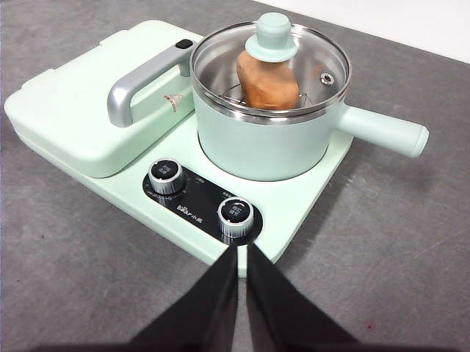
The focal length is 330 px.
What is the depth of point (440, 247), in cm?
36.6
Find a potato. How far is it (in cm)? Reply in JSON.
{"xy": [267, 81], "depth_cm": 32.7}
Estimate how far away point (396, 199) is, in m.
0.41
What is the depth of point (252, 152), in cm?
31.8
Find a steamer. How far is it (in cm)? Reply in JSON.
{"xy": [257, 143], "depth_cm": 30.6}
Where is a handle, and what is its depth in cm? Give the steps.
Location: (382, 130)
Opposite edges: (377, 145), (387, 116)
Apparent size = sqrt((387 - 377)**2 + (145 - 116)**2) = 31 px
True size ~ 2.9 cm
Depth = focal length * true size / apparent size = 330 * 2.9 / 31 = 30.9 cm
